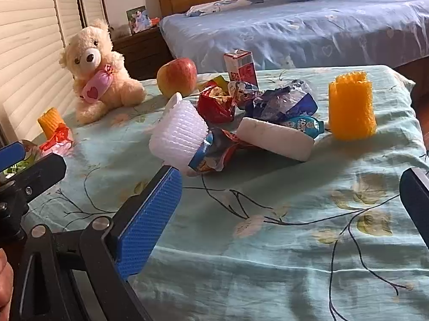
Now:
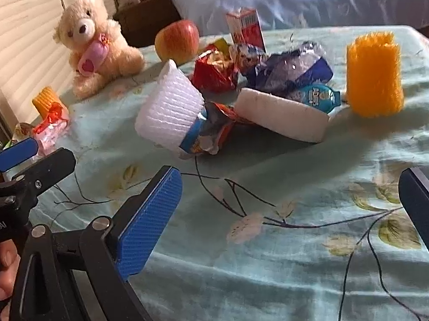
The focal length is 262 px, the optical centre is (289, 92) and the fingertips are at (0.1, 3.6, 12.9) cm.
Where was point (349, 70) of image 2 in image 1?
[331, 104]
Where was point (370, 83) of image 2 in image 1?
[347, 114]
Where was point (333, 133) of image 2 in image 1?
[317, 153]
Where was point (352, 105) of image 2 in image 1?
[333, 132]
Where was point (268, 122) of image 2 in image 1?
[265, 144]
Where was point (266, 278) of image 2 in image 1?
[268, 263]
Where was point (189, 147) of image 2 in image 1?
[196, 166]
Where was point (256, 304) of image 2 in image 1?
[259, 284]
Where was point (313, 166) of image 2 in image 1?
[302, 178]
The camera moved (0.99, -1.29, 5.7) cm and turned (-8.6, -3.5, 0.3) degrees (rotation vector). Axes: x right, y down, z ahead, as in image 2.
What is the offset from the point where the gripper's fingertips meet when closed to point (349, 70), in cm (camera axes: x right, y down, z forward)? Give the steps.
Same point in image 1: (331, 104)
Lens distortion: small
Corrected for the turn = (331, 104) rotated by (8.6, 3.5, -0.3) degrees = (348, 64)
Shift in y = 64 - 70 = -6 px, too small to triangulate
Estimated depth ≈ 24.2 cm
Right of the camera ≈ 5.7 cm
Down from the camera ≈ -2.1 cm
Offset = (right, down, depth) - fingertips = (5.7, -2.1, 24.2) - (0.1, 3.6, 12.9) = (5.6, -5.7, 11.3) cm
Would closing now pinch that exact spot? no
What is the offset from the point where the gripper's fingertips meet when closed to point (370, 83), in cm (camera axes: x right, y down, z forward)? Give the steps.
Same point in image 1: (347, 114)
Lens distortion: too large to triangulate
Estimated depth ≈ 22.3 cm
Right of the camera ≈ 7.2 cm
Down from the camera ≈ -0.8 cm
Offset = (right, down, depth) - fingertips = (7.2, -0.8, 22.3) - (0.1, 3.6, 12.9) = (7.1, -4.4, 9.4) cm
Would closing now pinch that exact spot? no
